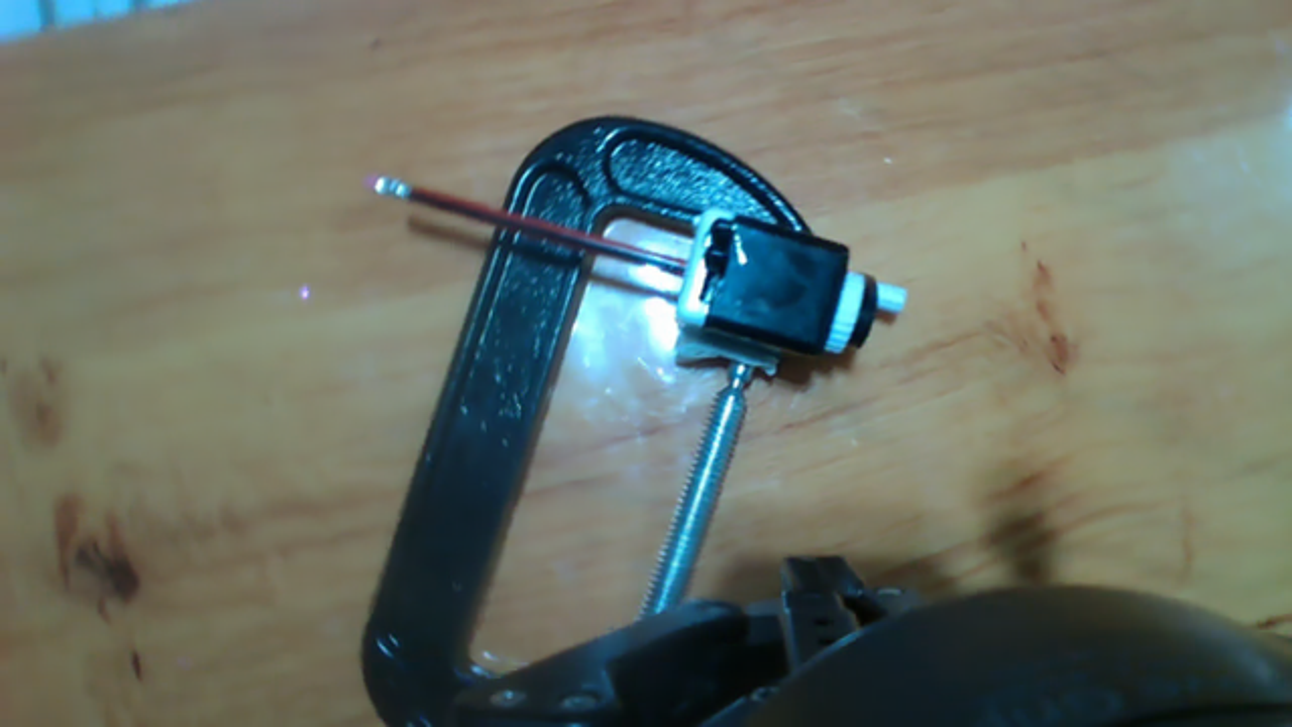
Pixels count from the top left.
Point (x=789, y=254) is 8.3cm above the tabletop.
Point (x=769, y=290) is 8.3cm above the tabletop.
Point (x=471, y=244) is 0.0cm above the tabletop.
